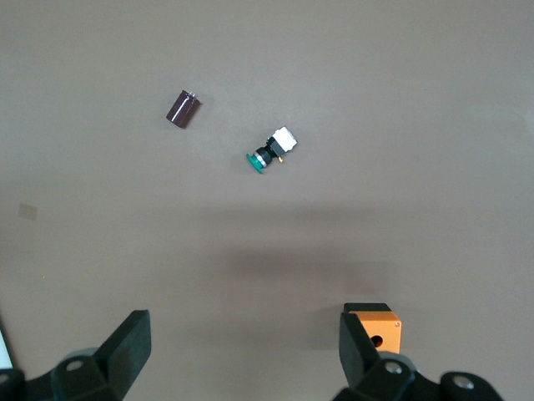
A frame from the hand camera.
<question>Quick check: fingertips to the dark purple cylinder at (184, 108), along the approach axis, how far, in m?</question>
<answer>It's 0.352 m.</answer>
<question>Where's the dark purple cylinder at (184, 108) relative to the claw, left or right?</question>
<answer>Looks like left.</answer>
